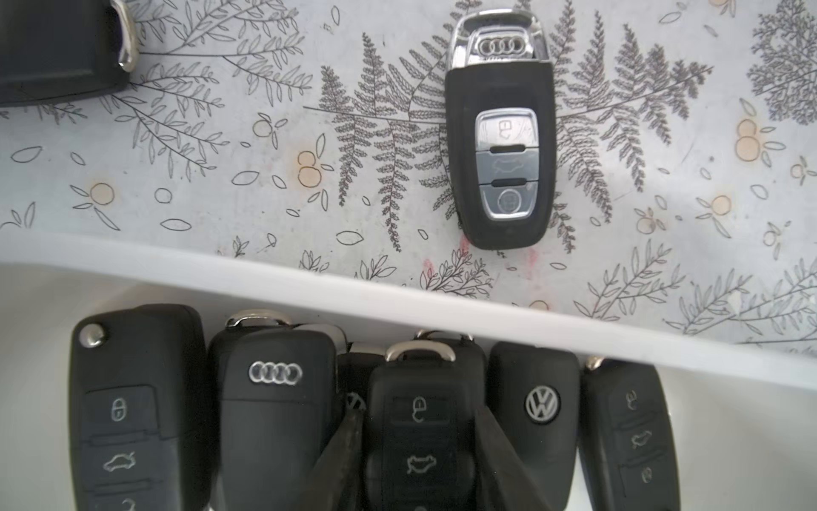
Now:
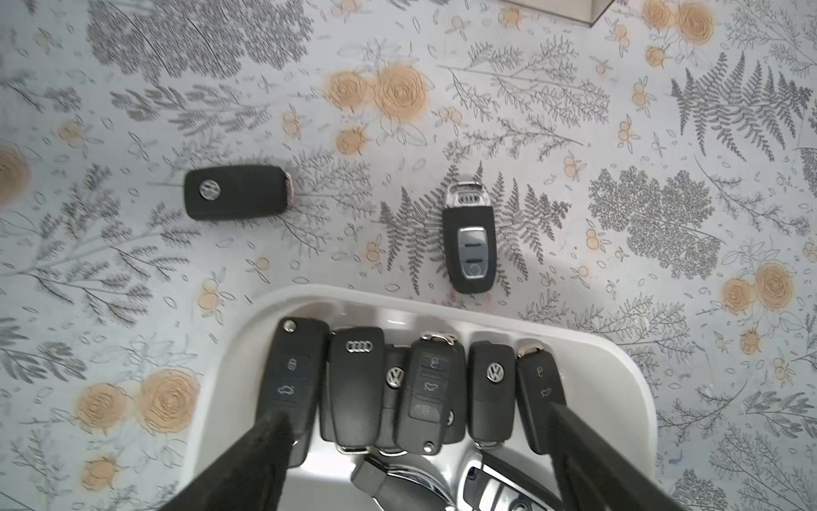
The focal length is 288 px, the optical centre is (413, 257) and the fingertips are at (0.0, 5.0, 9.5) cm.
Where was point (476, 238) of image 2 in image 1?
[515, 134]
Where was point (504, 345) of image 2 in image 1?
[561, 351]
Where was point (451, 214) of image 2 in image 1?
[462, 83]
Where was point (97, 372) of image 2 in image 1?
out of view
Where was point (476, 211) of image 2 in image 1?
[516, 72]
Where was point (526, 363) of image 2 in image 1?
[604, 382]
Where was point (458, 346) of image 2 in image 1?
[473, 351]
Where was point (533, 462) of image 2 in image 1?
out of view
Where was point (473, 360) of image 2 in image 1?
[498, 372]
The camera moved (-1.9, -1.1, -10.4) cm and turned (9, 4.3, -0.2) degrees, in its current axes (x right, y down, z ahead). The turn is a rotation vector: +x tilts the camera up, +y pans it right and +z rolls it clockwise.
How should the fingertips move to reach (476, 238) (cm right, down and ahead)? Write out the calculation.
In image 1: (515, 134)
Lens distortion: small
Corrected for the turn = (515, 134) rotated by (-9, -4.3, 0.2) degrees = (487, 187)
Disparity in y = 187 - 238 = -51 px
Pixels from centre = 187 - 257 = -70 px
Depth = (focal length × move down - pixels from centre × move ahead) / disparity = (288 × (-1.1) - (-70) × (-10.4)) / (-51) = (-316.8 - 728) / (-51) = -1044.8 / (-51) = 20.5 cm
Right of the camera ≈ 4.5 cm
Down from the camera ≈ -1.2 cm
From the fingertips = (right, down, depth) - fingertips = (4.5, -1.2, 20.5) - (0.0, 5.0, 9.5) = (4.5, -6.2, 11.0) cm
If I closed now, would that point be between the fingertips? no
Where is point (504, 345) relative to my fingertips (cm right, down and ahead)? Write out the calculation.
In image 1: (561, 351)
Lens distortion: small
Corrected for the turn = (561, 351) rotated by (-9, -4.3, 0.2) degrees = (543, 400)
Disparity in y = 400 - 345 = 55 px
Pixels from centre = 400 - 257 = 143 px
Depth = (focal length × move down - pixels from centre × move ahead) / disparity = (288 × (-1.1) - 143 × (-10.4)) / 55 = (-316.8 - (-1487.2)) / 55 = 1170.4 / 55 = 21.3 cm
Right of the camera ≈ 6.8 cm
Down from the camera ≈ 6.1 cm
From the fingertips = (right, down, depth) - fingertips = (6.8, 6.1, 21.3) - (0.0, 5.0, 9.5) = (6.8, 1.1, 11.8) cm
If I closed now, would that point be between the fingertips? no
